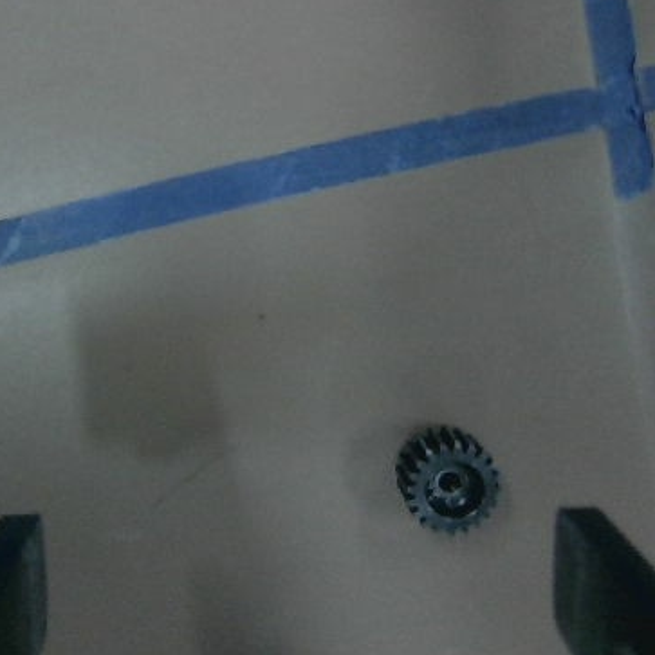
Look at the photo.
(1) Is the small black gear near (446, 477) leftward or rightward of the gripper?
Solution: right
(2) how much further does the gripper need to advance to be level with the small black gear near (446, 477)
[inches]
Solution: 1.2
